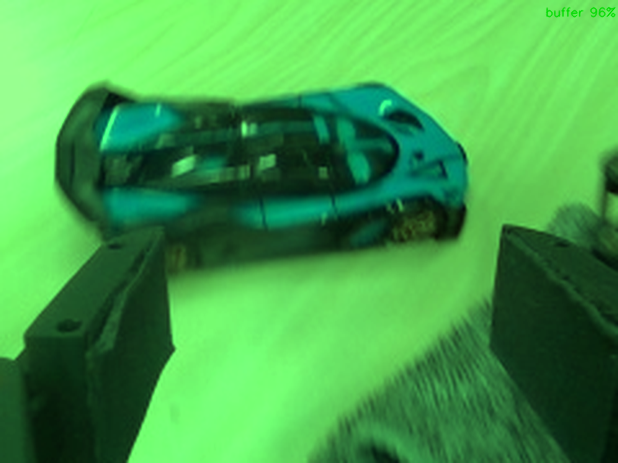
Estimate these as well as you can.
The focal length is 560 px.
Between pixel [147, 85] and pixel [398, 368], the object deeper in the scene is pixel [147, 85].
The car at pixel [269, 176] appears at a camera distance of 19 cm.
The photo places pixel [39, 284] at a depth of 19 cm.
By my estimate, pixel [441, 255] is 22 cm from the camera.
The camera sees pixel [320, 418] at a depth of 17 cm.
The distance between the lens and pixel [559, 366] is 8 cm.
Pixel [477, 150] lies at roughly 25 cm from the camera.
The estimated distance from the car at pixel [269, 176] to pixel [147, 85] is 10 cm.
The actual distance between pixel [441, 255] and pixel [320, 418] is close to 8 cm.
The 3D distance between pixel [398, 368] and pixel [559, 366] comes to 11 cm.
